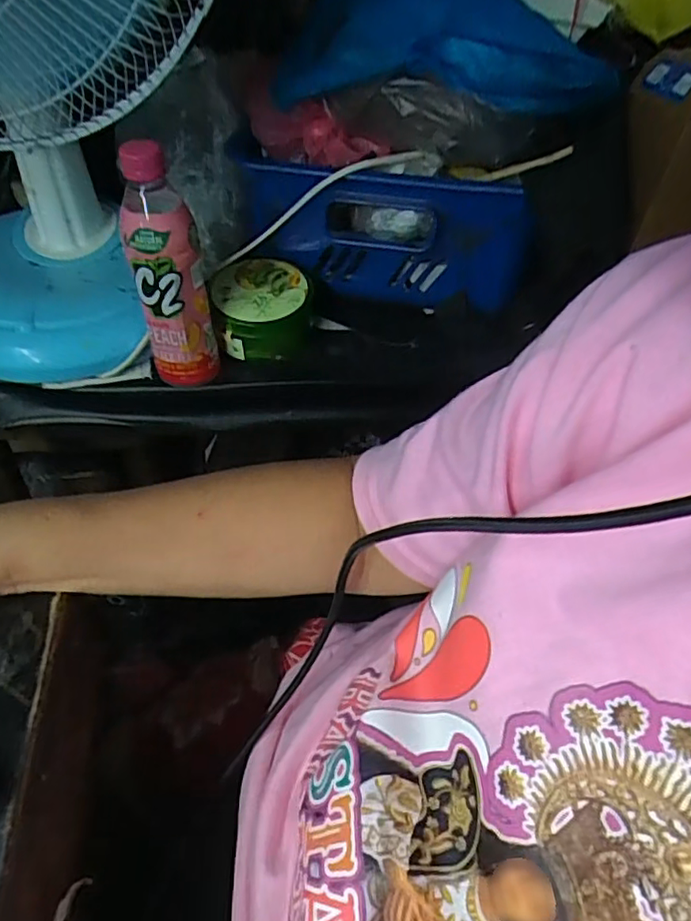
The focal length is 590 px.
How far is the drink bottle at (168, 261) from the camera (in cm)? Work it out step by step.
Endpoints: (140, 138), (189, 386)
Physical span ≈ 21.5 cm
Span in pixels = sqrt((189 - 140)^2 + (386 - 138)^2) = 253 px
Depth = focal length * physical span / span in pixels = 590 * 21.5 / 253 = 50.1 cm
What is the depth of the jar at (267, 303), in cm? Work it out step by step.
Endpoints: (260, 257), (260, 360)
Physical span ≈ 10.4 cm
Span in pixels = 360 - 257 = 103 px
Depth = focal length * physical span / span in pixels = 590 * 10.4 / 103 = 59.6 cm
